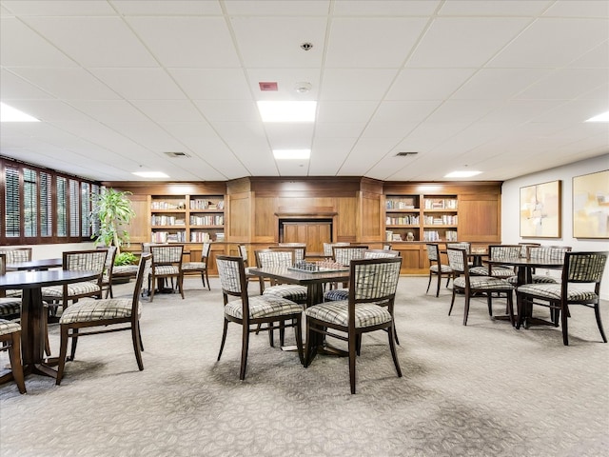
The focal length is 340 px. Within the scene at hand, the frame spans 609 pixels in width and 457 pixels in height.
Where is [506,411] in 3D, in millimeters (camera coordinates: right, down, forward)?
(1295, 1173, 2180)

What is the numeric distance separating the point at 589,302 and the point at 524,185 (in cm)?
567

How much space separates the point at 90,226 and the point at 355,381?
8.90 m

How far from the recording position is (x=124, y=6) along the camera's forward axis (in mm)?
2115

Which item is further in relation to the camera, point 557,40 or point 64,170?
point 64,170

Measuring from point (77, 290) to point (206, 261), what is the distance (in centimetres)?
330

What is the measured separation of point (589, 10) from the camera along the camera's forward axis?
2176mm

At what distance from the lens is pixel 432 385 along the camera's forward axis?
8.38 ft

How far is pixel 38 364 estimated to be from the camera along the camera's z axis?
2799 millimetres

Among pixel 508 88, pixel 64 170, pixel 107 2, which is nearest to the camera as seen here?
pixel 107 2

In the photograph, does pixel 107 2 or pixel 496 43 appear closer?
pixel 107 2

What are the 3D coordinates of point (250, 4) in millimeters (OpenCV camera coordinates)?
(-334, -1392, 2113)

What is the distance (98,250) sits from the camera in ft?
13.5

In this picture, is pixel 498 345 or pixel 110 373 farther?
pixel 498 345

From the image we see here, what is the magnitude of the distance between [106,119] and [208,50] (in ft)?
7.73

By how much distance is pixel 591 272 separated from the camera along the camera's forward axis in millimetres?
3695

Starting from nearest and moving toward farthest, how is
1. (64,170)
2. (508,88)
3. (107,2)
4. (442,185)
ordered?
(107,2), (508,88), (64,170), (442,185)

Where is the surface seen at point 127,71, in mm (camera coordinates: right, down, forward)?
(-1553, -1369, 2977)

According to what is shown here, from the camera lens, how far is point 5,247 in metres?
6.13

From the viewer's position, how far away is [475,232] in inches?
377

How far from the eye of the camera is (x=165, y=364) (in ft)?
9.95

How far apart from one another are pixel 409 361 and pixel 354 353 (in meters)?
0.88

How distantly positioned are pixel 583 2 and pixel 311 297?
111 inches
